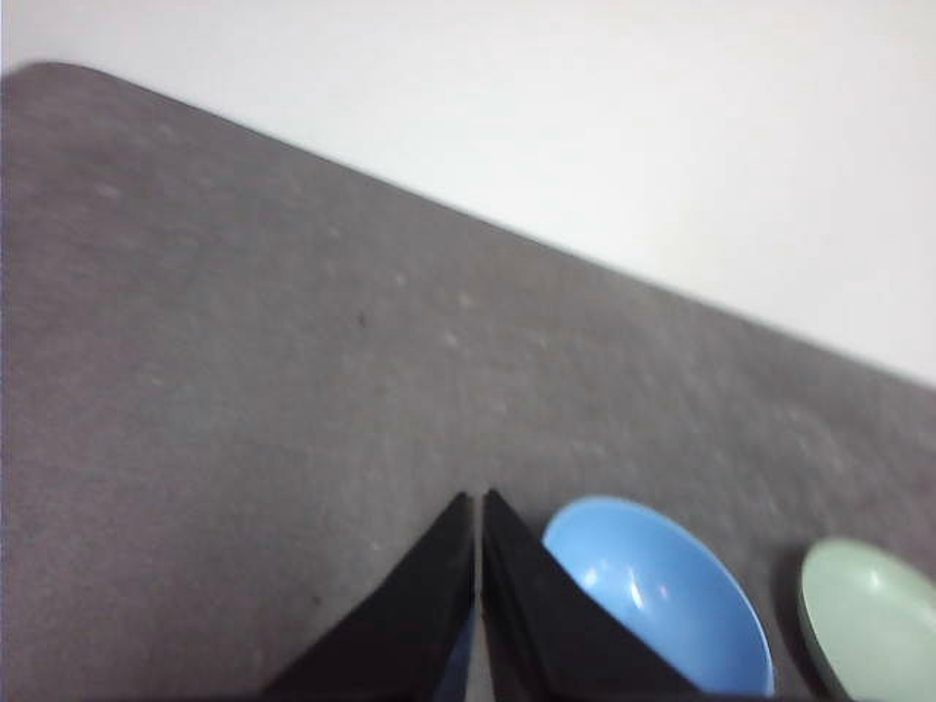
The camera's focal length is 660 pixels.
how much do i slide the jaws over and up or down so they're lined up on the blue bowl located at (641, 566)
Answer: Shift it 9.7 cm to the right and 19.2 cm down.
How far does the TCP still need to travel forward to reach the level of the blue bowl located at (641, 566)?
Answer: Still 22.7 cm.
